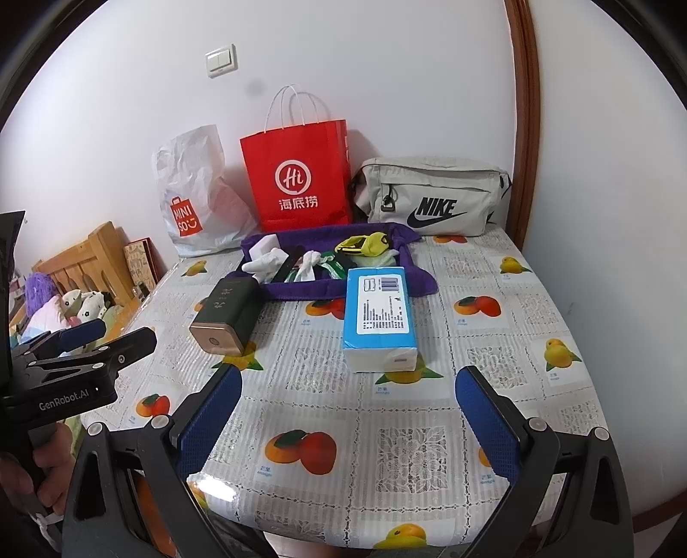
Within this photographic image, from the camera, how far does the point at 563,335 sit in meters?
0.334

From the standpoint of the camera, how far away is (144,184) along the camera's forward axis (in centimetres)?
66.0

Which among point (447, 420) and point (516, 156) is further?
point (516, 156)

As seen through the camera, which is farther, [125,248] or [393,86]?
[125,248]

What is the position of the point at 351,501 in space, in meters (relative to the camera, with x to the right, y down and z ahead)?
(0.003, 0.216, 0.211)

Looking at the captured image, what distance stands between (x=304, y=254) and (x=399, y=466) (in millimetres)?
432

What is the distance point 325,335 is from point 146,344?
28.2cm

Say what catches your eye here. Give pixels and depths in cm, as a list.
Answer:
- dark green box (226, 311): 36.2 cm
- blue tissue pack (380, 316): 33.5 cm
- purple fabric tray (423, 287): 44.5 cm

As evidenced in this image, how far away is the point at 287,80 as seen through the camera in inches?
19.64

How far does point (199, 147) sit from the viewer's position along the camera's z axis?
454 millimetres

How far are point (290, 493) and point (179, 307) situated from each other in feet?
1.439

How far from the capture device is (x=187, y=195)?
0.498m

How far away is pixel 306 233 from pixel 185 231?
12.38 inches

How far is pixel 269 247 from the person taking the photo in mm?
523

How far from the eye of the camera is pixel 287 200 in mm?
592

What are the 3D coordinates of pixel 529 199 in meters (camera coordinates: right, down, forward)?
(0.521, -0.267, 0.601)

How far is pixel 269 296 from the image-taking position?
452mm

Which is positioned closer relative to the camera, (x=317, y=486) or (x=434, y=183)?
(x=317, y=486)
